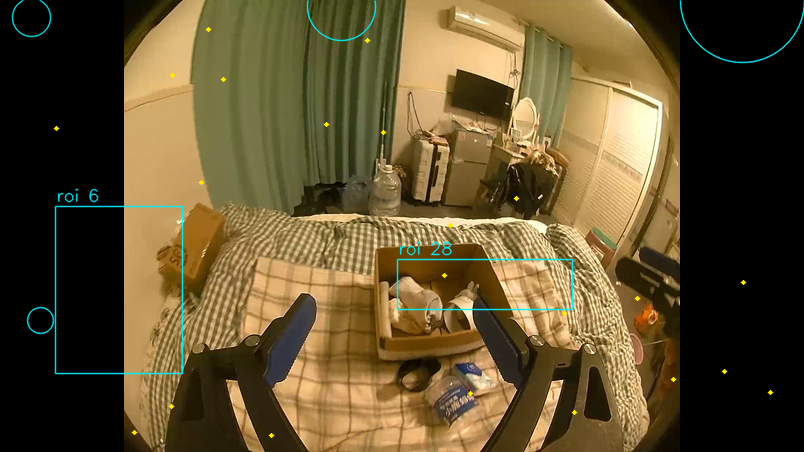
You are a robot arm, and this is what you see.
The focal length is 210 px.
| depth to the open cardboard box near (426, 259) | 42cm |
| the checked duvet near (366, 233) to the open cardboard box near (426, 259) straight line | 19cm |
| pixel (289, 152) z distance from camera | 153cm |
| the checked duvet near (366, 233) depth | 55cm |
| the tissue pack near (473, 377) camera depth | 28cm |
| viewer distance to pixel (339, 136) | 201cm |
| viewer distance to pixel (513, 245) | 54cm |
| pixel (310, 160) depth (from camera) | 203cm |
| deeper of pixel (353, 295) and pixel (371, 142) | Pixel (371, 142) |
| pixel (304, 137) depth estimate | 187cm |
